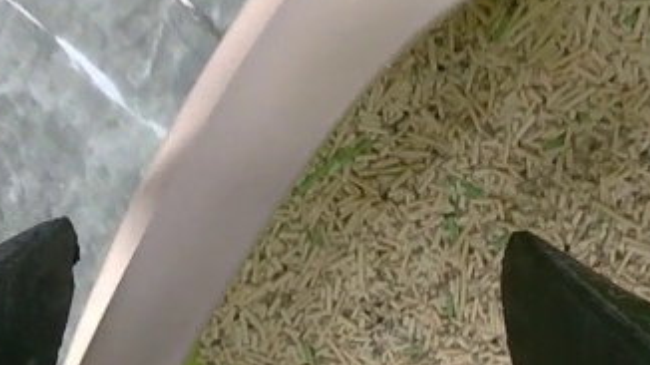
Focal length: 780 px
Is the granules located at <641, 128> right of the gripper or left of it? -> right
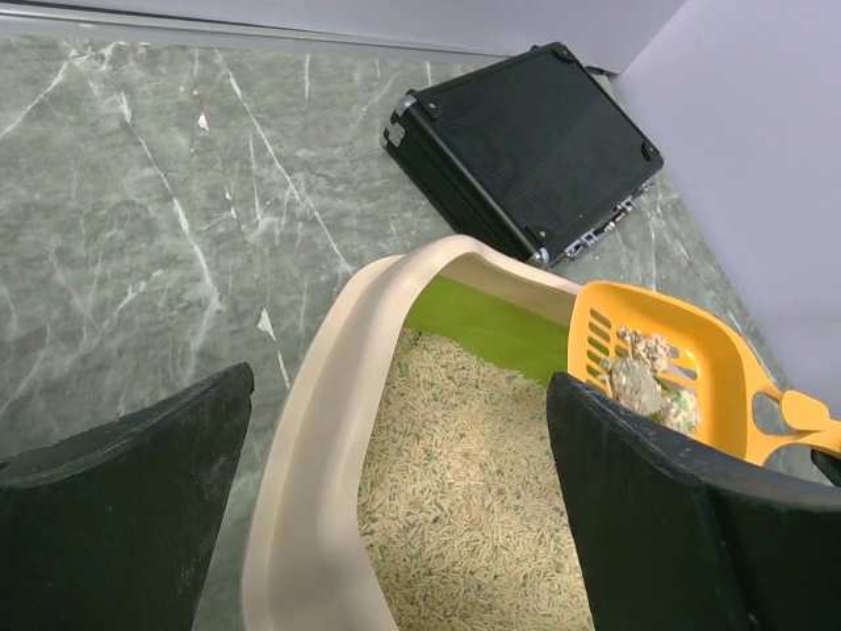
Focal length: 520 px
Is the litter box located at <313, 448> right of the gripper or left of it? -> left
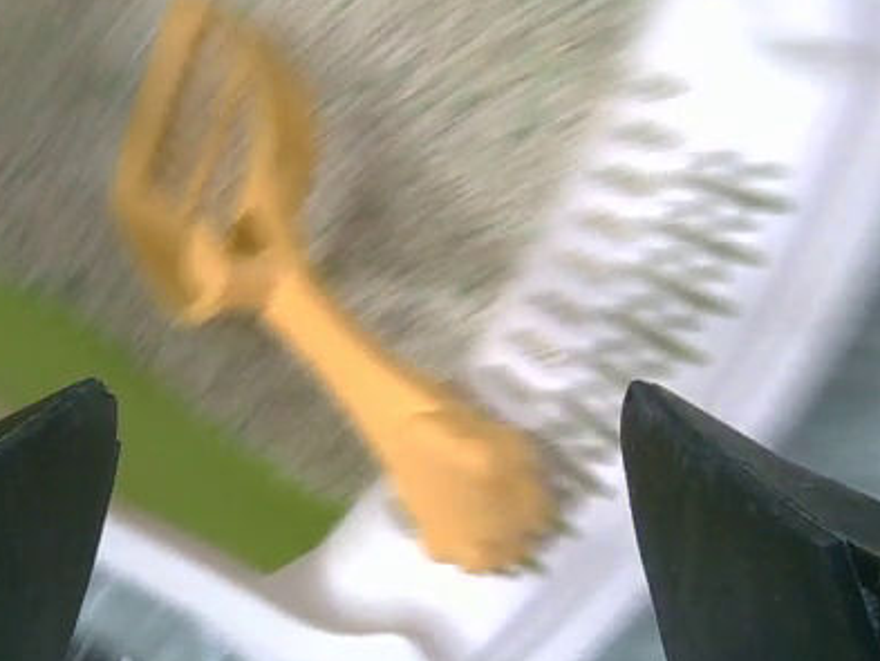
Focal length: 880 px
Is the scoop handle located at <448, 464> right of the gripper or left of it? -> right
